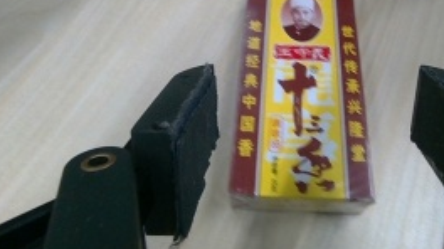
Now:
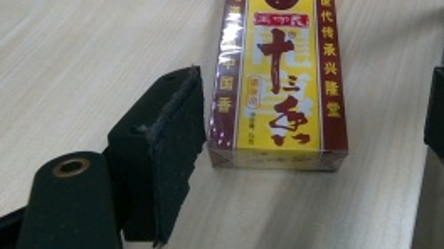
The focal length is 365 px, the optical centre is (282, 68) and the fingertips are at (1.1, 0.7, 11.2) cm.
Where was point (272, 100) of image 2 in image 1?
[295, 142]
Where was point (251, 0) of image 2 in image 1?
[271, 31]
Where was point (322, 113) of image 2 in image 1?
[346, 157]
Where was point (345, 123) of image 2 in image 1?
[370, 168]
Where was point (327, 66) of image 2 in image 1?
[350, 105]
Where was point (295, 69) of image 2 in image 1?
[317, 108]
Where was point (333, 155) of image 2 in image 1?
[358, 202]
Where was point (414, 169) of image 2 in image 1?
[439, 211]
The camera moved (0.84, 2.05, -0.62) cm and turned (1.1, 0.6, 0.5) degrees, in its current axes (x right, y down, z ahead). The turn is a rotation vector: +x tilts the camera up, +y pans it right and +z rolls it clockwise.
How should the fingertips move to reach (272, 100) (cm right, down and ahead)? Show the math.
Same point in image 1: (295, 142)
Lens distortion: small
Corrected for the turn = (295, 142) rotated by (-1.1, -0.6, -0.5) degrees = (292, 149)
Disparity in y = 149 - 100 = 49 px
Pixels from centre = 149 - 68 = 81 px
Depth = (focal length × move down - pixels from centre × move ahead) / disparity = (365 × 2.05 - 81 × (-0.62)) / 49 = (748.25 - (-50.22)) / 49 = 798.47 / 49 = 16.3 cm
Right of the camera = (x - centre x) × depth / focal length = (272 - 282) × 16.3 / 365 = -0.4 cm
Down from the camera = (y - centre y) × depth / focal length = (100 - 68) × 16.3 / 365 = 1.4 cm
Offset = (right, down, depth) - fingertips = (-0.4, 1.4, 16.3) - (1.1, 0.7, 11.2) = (-1.5, 0.7, 5.1) cm
Between the fingers? no
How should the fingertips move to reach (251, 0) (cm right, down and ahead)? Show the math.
Same point in image 1: (271, 31)
Lens distortion: small
Corrected for the turn = (271, 31) rotated by (-1.1, -0.6, -0.5) degrees = (267, 38)
Disparity in y = 38 - 0 = 38 px
Pixels from centre = 38 - 68 = -30 px
Depth = (focal length × move down - pixels from centre × move ahead) / disparity = (365 × 2.05 - (-30) × (-0.62)) / 38 = (748.25 - 18.6) / 38 = 729.65 / 38 = 19.2 cm
Right of the camera = (x - centre x) × depth / focal length = (251 - 282) × 19.2 / 365 = -1.6 cm
Down from the camera = (y - centre y) × depth / focal length = (0 - 68) × 19.2 / 365 = -3.6 cm
Offset = (right, down, depth) - fingertips = (-1.6, -3.6, 19.2) - (1.1, 0.7, 11.2) = (-2.7, -4.3, 8.0) cm
Between the fingers? no
